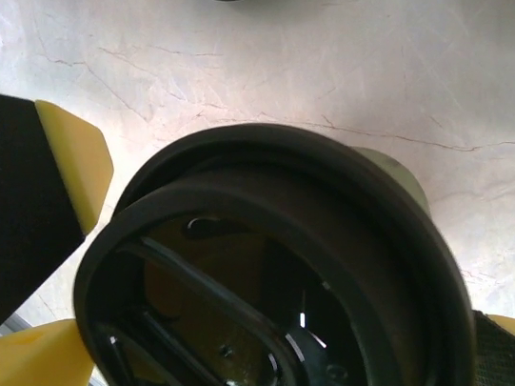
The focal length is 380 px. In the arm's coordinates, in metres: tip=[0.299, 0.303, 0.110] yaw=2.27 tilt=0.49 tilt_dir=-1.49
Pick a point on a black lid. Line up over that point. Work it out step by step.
Black lid: pixel (259, 299)
Spot straight below the gripper: (278, 336)
Gap right in the image ≈ 0.003 m
Gap up in the image ≈ 0.018 m
Image right, in the arm's axes = (cos(yaw), sin(yaw)) = (cos(2.27), sin(2.27)) = (-0.644, 0.765)
Image up, in the arm's axes = (-sin(yaw), cos(yaw)) = (-0.765, -0.644)
Move = gap right * image right + gap up * image up = 0.003 * (-0.644, 0.765) + 0.018 * (-0.765, -0.644) = (-0.016, -0.009) m
Goal = tip + move = (0.299, 0.303) + (-0.016, -0.009) = (0.283, 0.294) m
Distance to move = sqrt((-0.016)^2 + (-0.009)^2) = 0.018 m
Lined up to begin with (within 0.02 m)? 0.018 < 0.02, so yes
